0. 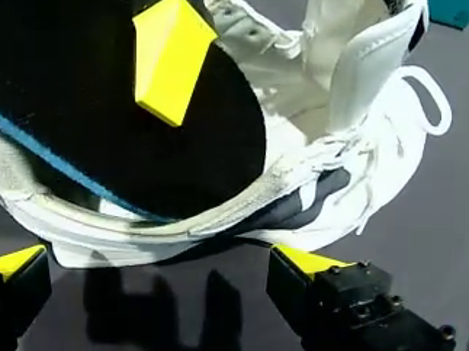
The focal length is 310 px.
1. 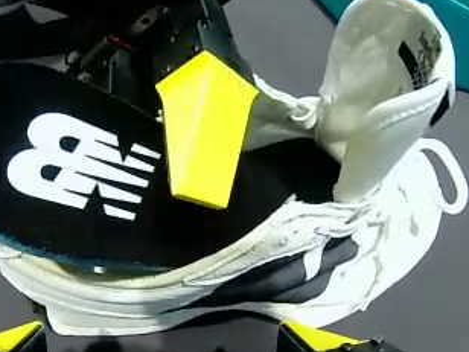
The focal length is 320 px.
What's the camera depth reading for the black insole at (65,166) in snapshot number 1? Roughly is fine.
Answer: approx. 7 centimetres
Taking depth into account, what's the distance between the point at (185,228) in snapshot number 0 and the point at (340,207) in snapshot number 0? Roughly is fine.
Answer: approx. 11 centimetres
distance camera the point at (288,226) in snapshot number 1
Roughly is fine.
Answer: approx. 11 centimetres
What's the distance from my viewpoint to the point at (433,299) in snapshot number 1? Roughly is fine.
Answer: approx. 22 centimetres
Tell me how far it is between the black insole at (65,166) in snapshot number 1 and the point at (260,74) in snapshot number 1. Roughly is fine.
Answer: approx. 28 centimetres
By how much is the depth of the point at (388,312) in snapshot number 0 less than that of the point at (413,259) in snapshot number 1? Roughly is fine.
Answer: 12 centimetres
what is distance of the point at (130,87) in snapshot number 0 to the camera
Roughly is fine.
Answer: approx. 9 centimetres
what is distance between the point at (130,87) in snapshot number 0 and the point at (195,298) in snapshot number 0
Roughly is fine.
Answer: approx. 14 centimetres
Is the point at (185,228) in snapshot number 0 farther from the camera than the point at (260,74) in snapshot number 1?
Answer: no
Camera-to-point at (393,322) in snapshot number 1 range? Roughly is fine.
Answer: approx. 20 centimetres
